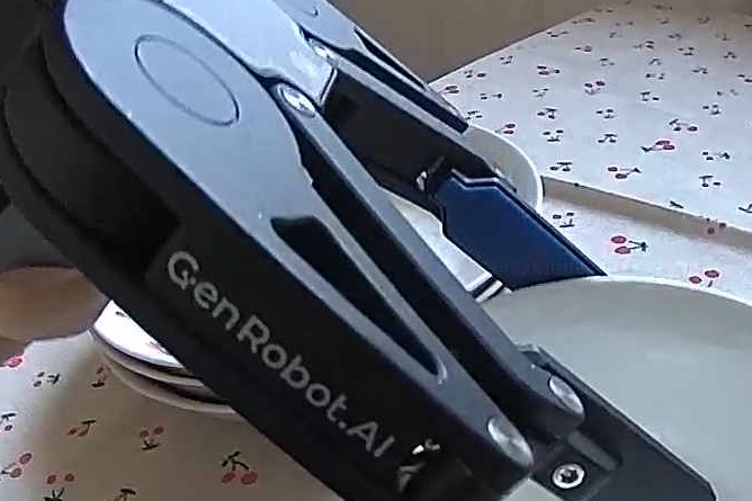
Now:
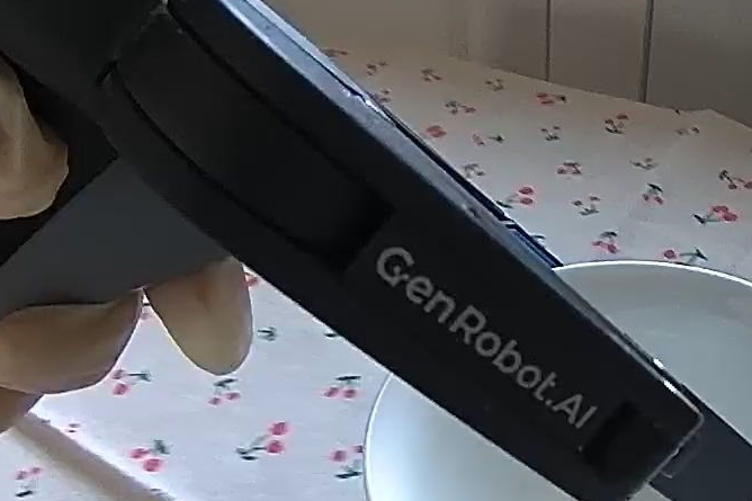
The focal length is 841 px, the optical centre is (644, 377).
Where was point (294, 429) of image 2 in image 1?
out of view
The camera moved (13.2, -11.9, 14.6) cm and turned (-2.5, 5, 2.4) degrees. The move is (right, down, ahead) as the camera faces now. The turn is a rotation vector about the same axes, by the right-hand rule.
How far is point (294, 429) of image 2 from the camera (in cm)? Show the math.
Same point in image 1: out of view, so can't triangulate
Depth: about 24.6 cm
